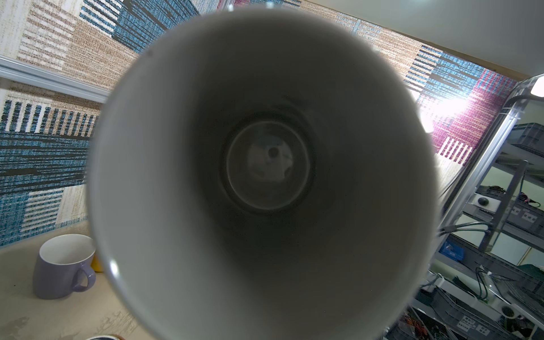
Of point <59, 22> and point <451, 144>, the one in front from the camera's view is point <59, 22>.
Looking at point <101, 318> and point <460, 151>, what sits nearer the lens is point <101, 318>.
Point <66, 268> has a depth from the camera of 376 mm.
Of point <473, 138> and point <85, 315>, the shallower in depth is point <85, 315>.
Point <85, 315> and point <460, 151> sit about 1094 mm from each other.
Point <101, 318> and point <66, 268> sit about 121 mm from each other.
